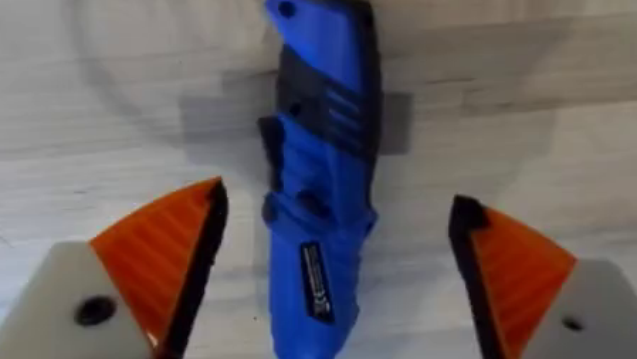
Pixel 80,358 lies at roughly 14 cm from the camera.
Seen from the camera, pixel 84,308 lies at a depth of 15 cm.
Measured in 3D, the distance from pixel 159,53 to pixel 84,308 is 12 cm.
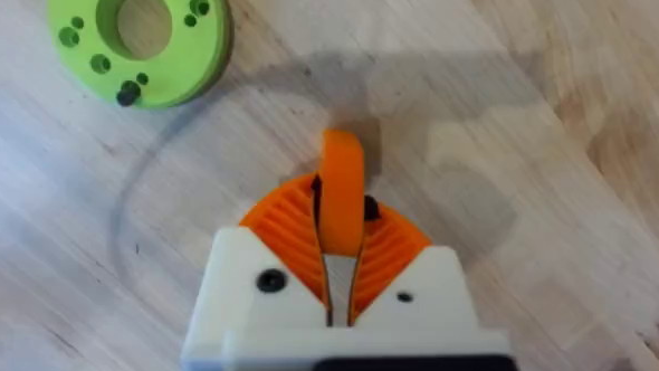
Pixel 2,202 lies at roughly 25 cm from the camera.
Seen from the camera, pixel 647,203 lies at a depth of 26 cm.
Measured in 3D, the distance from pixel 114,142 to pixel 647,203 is 33 cm.
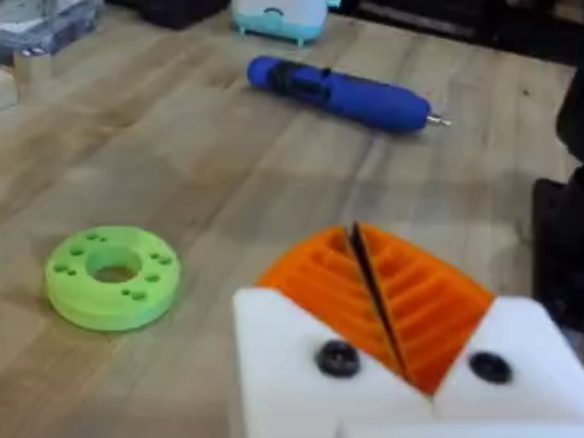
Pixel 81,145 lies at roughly 53 cm from the camera.
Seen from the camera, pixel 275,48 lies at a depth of 80 cm.
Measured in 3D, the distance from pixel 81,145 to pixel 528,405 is 49 cm.
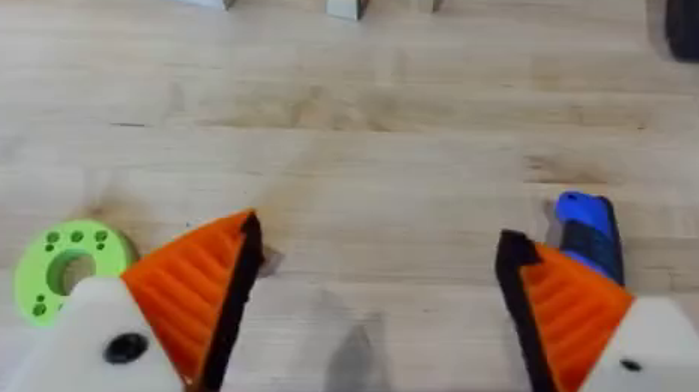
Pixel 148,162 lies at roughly 49 cm from the camera.
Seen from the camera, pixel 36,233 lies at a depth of 47 cm.
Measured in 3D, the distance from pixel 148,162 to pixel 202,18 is 16 cm.
